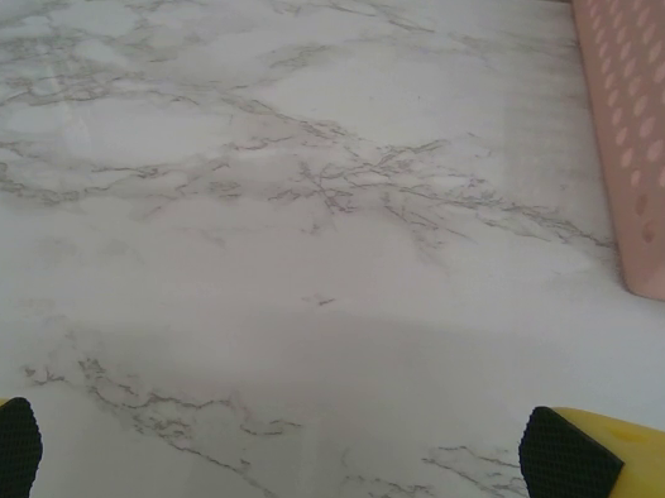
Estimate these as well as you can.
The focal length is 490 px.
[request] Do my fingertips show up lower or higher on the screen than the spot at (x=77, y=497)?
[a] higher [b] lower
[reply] [a]
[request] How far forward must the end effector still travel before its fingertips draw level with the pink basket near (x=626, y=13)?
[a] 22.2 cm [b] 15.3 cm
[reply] [a]
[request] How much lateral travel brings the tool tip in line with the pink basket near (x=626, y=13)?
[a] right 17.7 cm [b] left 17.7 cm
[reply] [a]
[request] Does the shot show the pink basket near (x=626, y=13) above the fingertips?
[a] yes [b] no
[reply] [a]
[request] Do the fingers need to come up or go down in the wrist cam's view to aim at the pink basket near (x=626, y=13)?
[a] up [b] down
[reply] [a]
